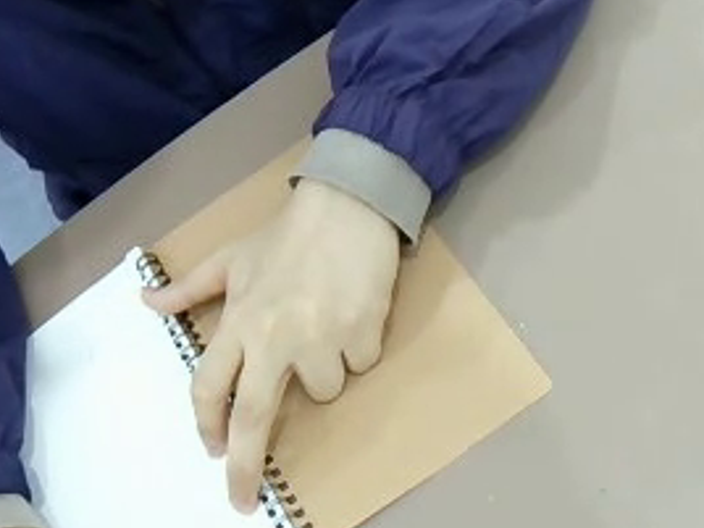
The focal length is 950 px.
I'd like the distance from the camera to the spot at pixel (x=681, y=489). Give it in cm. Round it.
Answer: Somewhere near 40 cm.
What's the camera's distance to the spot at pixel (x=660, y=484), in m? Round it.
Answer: Depth: 0.40 m.
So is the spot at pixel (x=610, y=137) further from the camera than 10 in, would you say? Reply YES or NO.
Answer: YES
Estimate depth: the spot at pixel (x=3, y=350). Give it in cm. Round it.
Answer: Its depth is about 51 cm.
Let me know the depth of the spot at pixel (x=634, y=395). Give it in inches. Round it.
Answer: The camera is 17 in from the spot at pixel (x=634, y=395).
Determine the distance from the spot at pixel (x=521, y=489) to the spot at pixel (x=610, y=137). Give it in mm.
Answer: I'd say 193 mm.
